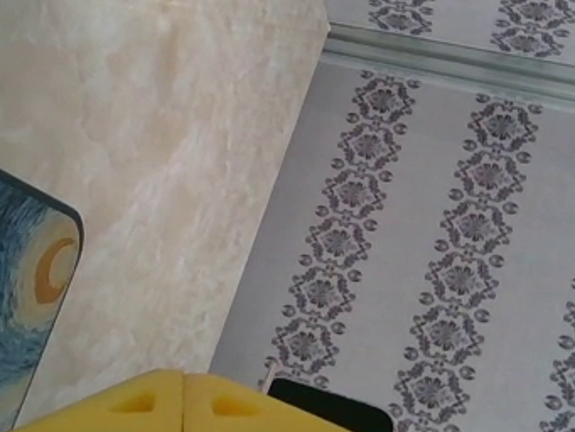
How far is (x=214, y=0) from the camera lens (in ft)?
1.380

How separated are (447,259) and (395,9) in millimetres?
278

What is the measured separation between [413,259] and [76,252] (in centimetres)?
59.6

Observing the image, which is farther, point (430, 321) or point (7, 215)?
point (430, 321)

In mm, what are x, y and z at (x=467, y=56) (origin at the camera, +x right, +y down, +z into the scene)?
(202, -182, 782)

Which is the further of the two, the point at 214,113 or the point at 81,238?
the point at 214,113

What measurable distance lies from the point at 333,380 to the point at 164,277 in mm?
310

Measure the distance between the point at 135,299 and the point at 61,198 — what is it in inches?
5.52

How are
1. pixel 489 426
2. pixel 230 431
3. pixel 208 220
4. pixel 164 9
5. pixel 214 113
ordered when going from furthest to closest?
pixel 489 426 → pixel 208 220 → pixel 214 113 → pixel 164 9 → pixel 230 431

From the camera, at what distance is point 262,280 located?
0.762 m

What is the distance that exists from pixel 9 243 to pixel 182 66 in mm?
266

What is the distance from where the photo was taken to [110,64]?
12.59 inches

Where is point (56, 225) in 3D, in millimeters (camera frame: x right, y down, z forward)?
(-63, 3, 175)

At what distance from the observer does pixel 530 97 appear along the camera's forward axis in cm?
77.8

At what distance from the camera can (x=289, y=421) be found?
7.9 cm

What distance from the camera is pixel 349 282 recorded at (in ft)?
2.470

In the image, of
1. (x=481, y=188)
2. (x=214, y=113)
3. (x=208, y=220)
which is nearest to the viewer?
(x=214, y=113)

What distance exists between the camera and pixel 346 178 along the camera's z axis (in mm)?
786

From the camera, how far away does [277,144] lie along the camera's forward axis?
677 millimetres

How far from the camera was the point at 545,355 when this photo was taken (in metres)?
0.709

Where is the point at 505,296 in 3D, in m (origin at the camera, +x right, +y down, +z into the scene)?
(0.218, 0.080, 0.730)

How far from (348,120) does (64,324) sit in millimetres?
521

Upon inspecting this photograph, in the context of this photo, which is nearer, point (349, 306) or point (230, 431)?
point (230, 431)
